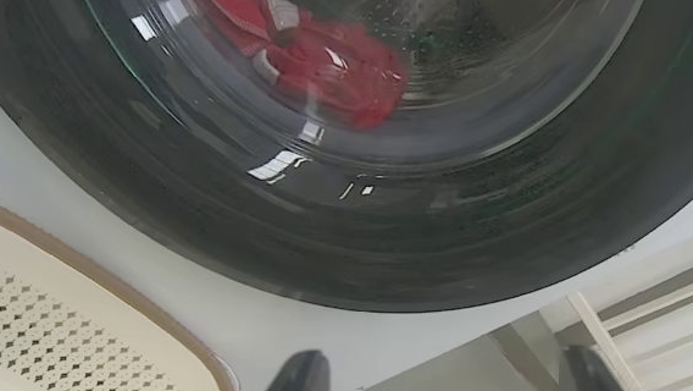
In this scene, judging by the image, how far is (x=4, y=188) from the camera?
46.4 cm

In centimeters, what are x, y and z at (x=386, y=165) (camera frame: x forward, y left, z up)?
(43.5, -3.0, 2.0)

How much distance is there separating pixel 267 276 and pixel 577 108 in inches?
9.23

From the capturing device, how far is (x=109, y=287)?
49.6cm

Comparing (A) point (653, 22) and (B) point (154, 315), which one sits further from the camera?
(B) point (154, 315)

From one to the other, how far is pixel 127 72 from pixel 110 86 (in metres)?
0.014

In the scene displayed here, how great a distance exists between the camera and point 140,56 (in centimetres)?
41.1

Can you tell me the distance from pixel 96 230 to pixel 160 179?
0.100 meters

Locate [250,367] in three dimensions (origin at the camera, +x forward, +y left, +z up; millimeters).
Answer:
(543, 85, -156)

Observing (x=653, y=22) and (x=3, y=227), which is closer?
(x=653, y=22)

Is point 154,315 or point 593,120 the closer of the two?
point 593,120

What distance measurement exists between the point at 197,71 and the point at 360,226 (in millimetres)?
151

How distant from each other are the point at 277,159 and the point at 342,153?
0.150ft

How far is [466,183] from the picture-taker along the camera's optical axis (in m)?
0.412

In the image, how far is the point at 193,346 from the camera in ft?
1.715

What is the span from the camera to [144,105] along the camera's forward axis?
1.334 feet

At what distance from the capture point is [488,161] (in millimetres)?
407

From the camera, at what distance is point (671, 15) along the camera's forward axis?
0.322 meters

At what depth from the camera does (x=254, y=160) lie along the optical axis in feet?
1.415

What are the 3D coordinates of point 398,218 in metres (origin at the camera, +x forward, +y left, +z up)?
(0.422, -0.038, -0.017)

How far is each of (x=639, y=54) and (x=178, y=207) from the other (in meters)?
0.305
